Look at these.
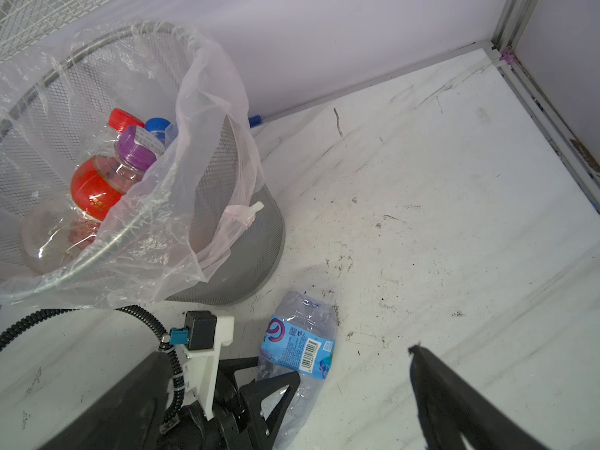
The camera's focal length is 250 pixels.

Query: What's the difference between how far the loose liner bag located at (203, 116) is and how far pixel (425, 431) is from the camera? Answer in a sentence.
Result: Taking pixel (425, 431) as the reference, the loose liner bag located at (203, 116) is farther away by 6.6 cm.
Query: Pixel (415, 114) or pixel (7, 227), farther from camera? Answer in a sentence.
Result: Between pixel (415, 114) and pixel (7, 227), the object deeper in the scene is pixel (415, 114).
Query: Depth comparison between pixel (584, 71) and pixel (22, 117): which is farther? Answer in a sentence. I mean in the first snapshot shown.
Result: Of pixel (584, 71) and pixel (22, 117), the one farther from the camera is pixel (584, 71).
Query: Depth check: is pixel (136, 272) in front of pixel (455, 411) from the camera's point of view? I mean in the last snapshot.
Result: no
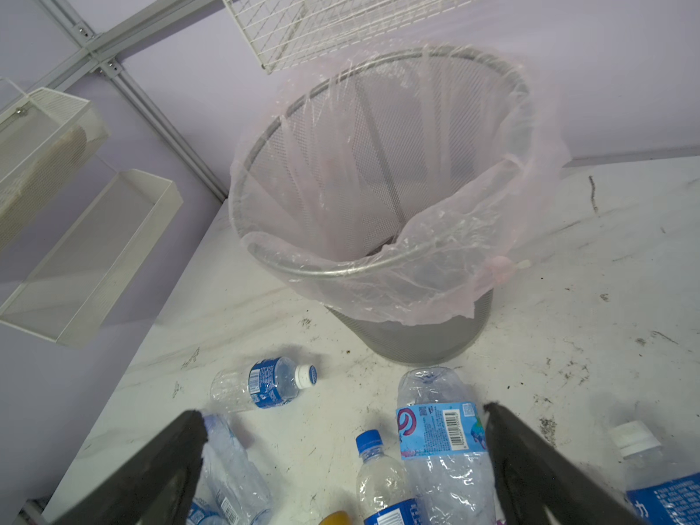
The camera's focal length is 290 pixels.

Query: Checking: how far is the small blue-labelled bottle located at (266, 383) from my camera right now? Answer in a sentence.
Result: The small blue-labelled bottle located at (266, 383) appears at a camera distance of 41.8 cm.
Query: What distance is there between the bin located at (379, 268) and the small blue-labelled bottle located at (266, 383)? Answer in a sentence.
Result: The small blue-labelled bottle located at (266, 383) lies at a distance from the bin located at (379, 268) of about 31.5 cm.
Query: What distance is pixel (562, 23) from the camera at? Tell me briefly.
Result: Along the camera's viewing axis, pixel (562, 23) is 37.7 cm out.
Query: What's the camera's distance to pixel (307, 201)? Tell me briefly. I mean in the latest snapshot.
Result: The image puts pixel (307, 201) at a depth of 38.4 cm.
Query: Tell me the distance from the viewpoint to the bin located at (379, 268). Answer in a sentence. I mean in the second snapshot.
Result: The z-distance from the camera to the bin located at (379, 268) is 18.3 cm.
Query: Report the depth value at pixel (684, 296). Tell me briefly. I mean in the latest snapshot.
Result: Pixel (684, 296) has a depth from the camera of 35.4 cm.
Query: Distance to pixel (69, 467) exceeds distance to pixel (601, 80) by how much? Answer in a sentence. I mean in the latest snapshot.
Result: Relative to the camera, pixel (69, 467) is deeper than pixel (601, 80) by 12.7 cm.
